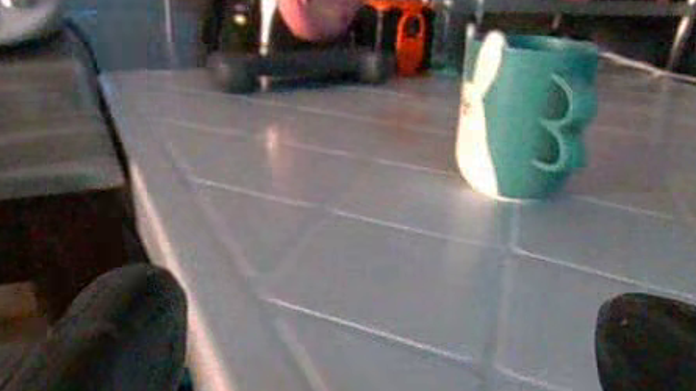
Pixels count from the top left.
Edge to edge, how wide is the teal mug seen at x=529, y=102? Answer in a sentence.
From the image, the width of the teal mug seen at x=529, y=102 is estimated at 0.077 m.
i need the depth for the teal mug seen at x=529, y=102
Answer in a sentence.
Seen from the camera, the teal mug seen at x=529, y=102 lies at a depth of 0.355 m.
